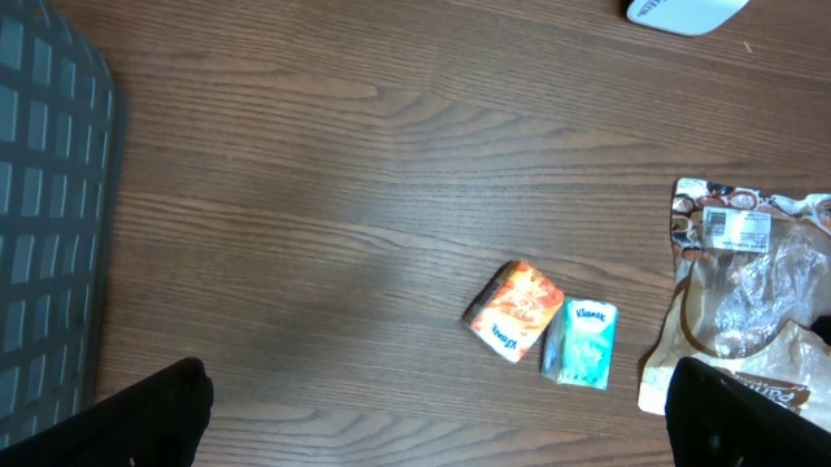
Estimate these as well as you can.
Grasp planning: width of the orange packet? Round it.

0.07 m

In this picture, how far from the camera is the orange packet? Round it.

0.35 m

